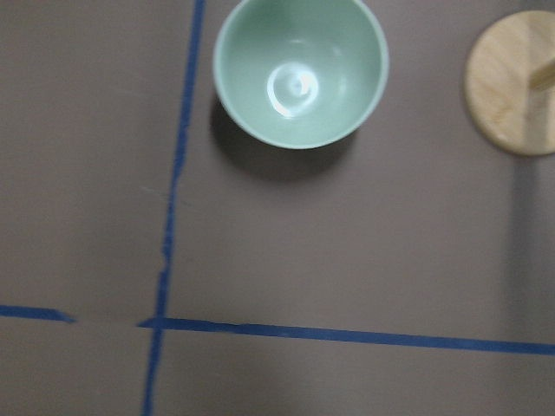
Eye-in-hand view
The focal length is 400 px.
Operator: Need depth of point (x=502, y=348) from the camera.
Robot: 36.3 cm.
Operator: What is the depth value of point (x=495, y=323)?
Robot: 36.3 cm.
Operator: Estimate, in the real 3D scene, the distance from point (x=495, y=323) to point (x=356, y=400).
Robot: 14.4 cm.
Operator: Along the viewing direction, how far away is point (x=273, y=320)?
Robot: 35.7 cm.
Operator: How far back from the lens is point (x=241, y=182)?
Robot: 36.2 cm.
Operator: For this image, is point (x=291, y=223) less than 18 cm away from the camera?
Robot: No.
